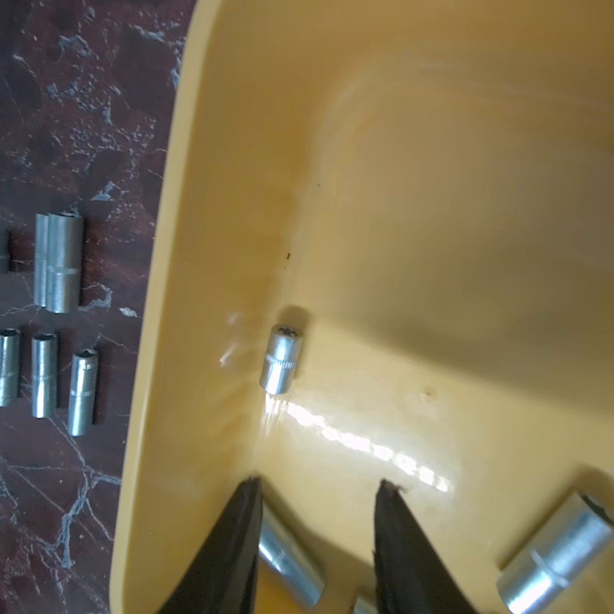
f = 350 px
<question>In the picture, do the jaws of the gripper sit to the left or to the right of the silver socket at <84, 359>?</question>
<answer>right</answer>
<question>Imagine someone sliding the short socket at <282, 356> over to the silver socket at <84, 359>. Right or left, in the image?</question>
<answer>left</answer>
